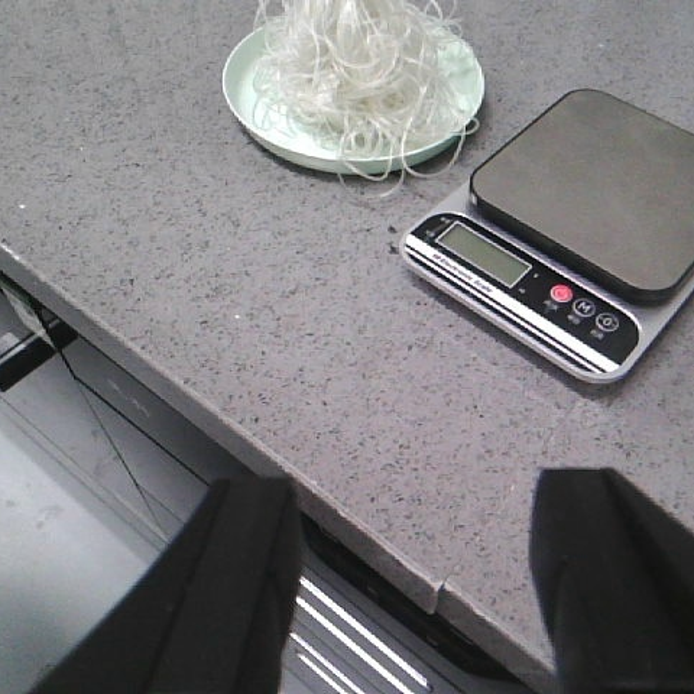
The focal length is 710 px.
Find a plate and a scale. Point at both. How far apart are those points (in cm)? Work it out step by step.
Plate: pixel (285, 138), depth ~ 48.0 cm
Scale: pixel (584, 232), depth ~ 40.4 cm
Offset across the image ~ 19.6 cm
Depth offset = 48.0 - 40.4 = 7.6 cm
Distance = sqrt(offset across the image**2 + depth offset**2) = sqrt(19.6**2 + 7.6**2) = 21.0 cm
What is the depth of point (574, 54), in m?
0.579
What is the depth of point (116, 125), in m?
0.496
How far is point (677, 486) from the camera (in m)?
0.351
